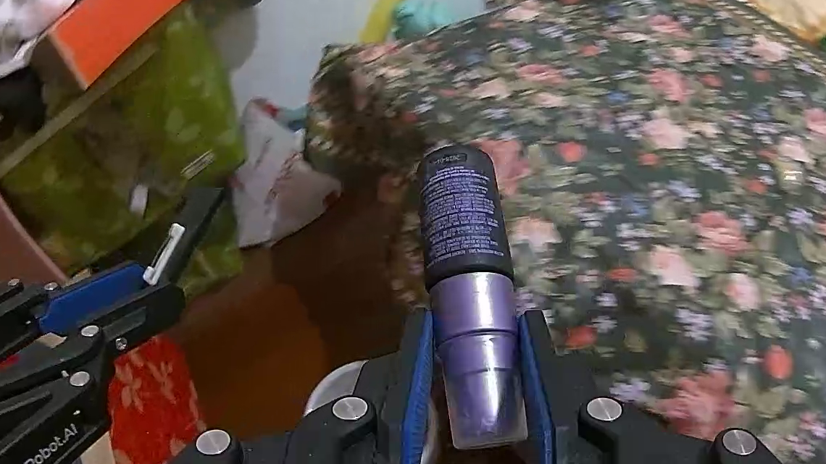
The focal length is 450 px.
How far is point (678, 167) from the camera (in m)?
0.411
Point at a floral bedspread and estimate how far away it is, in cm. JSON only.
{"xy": [745, 240], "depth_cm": 34.9}
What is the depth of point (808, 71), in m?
0.450
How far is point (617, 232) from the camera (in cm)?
36.4
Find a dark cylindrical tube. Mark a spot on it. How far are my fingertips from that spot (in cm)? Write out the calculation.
Where the fingertips would meet: at (472, 337), depth ≈ 12.9 cm
Dark cylindrical tube: at (464, 227), depth ≈ 13.5 cm
Forward = object depth − fingertip depth = 13.5 − 12.9 = 0.6 cm
Right of the fingertips ≈ -0.2 cm
Down from the fingertips ≈ -3.3 cm
Straight-line distance = √(forward² + right² + down²) = √(0.6² + (-0.2)² + (-3.3)²) = 3.4 cm
